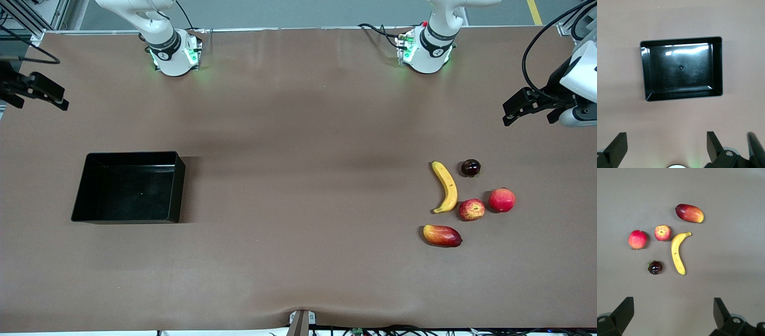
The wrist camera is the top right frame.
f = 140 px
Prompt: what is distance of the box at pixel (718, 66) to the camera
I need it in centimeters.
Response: 59.1 centimeters.

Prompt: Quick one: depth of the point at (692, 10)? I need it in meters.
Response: 0.596 meters.

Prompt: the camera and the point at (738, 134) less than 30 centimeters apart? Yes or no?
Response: No.

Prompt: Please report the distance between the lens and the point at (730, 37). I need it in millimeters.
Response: 625 millimeters.

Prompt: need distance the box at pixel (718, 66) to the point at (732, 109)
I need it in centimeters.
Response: 24.2 centimeters.

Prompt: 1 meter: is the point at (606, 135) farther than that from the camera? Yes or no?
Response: No.

